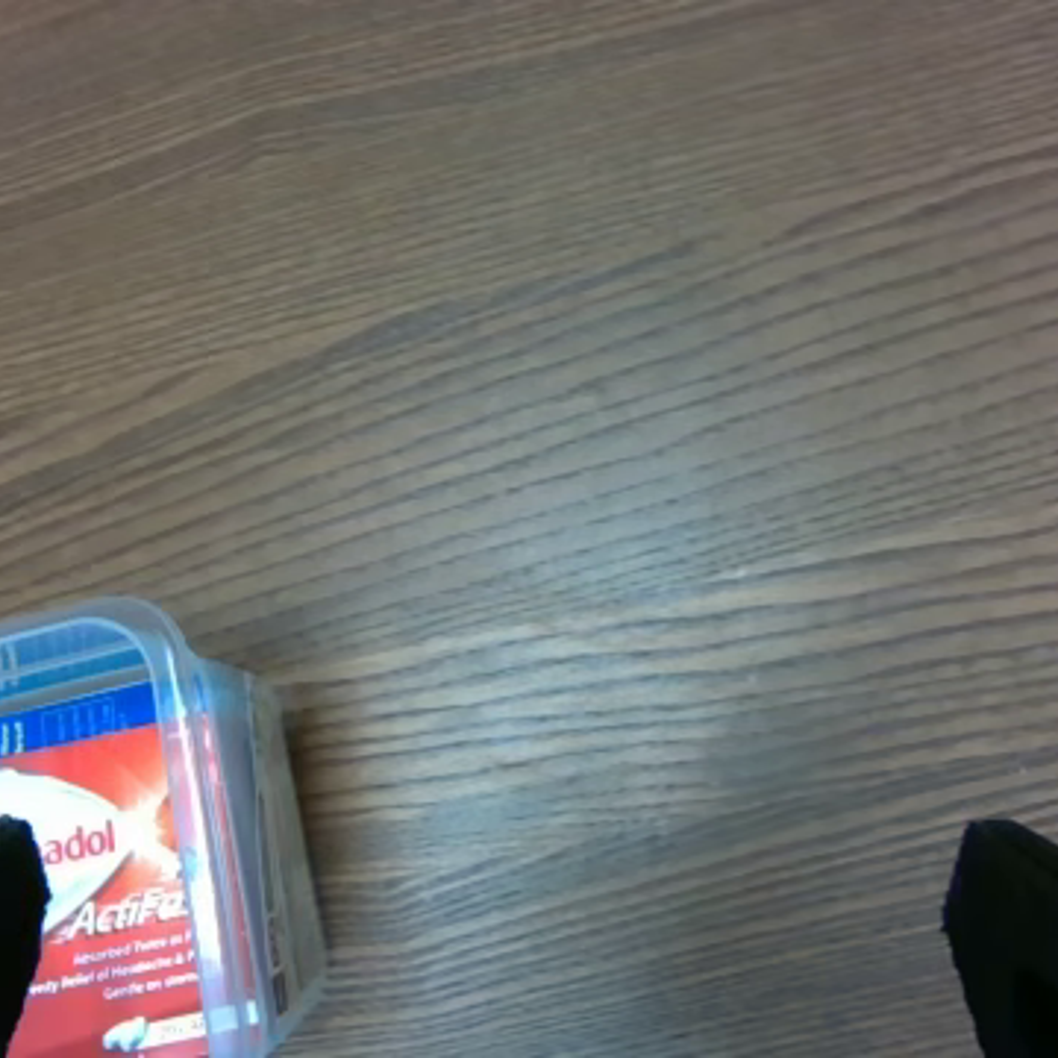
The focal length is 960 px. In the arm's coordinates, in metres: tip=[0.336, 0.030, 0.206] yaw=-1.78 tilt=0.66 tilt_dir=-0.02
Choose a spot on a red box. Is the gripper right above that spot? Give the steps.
Red box: pixel (95, 880)
Where the gripper would land: (578, 778)
Gap right in the picture ≈ -0.126 m
Gap up in the picture ≈ -0.026 m
Picture right, in the arm's axes = (cos(yaw), sin(yaw)) = (cos(-1.78), sin(-1.78)) = (-0.208, -0.978)
Picture up, in the arm's axes = (-sin(yaw), cos(yaw)) = (0.978, -0.208)
Move = gap right × picture right + gap up × picture up = -0.126 × (-0.208, -0.978) + (-0.026) × (0.978, -0.208) = (0.001, 0.129) m
Target = tip + move = (0.336, 0.030) + (0.001, 0.129) = (0.337, 0.159) m
Length of the move = √(0.001² + 0.129²) = 0.129 m
Lined up (within 0.02 m)? 0.129 ≥ 0.02, so no
